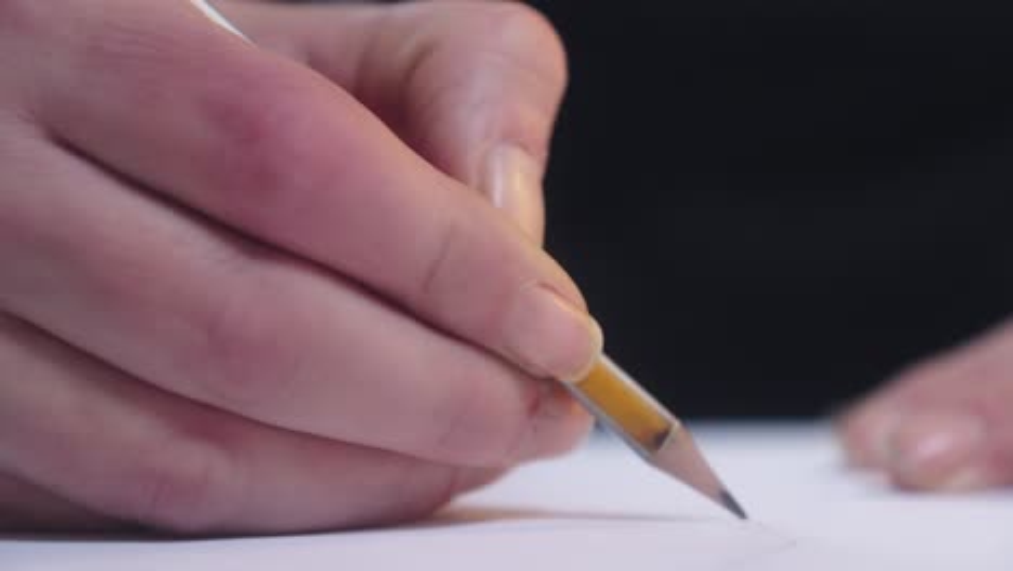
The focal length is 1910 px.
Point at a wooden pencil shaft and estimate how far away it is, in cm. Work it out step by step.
Pixel: (624, 407)
Edge pixels: (587, 375), (663, 442)
Apparent size = √((663 − 587)² + (442 − 375)²) = 101 px
Physical size ≈ 1.6 cm
Depth = focal length × physical size / apparent size = 1910 × 1.6 / 101 = 30.3 cm
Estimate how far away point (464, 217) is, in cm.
28.4
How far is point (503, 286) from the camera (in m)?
0.287
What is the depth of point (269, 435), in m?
0.293
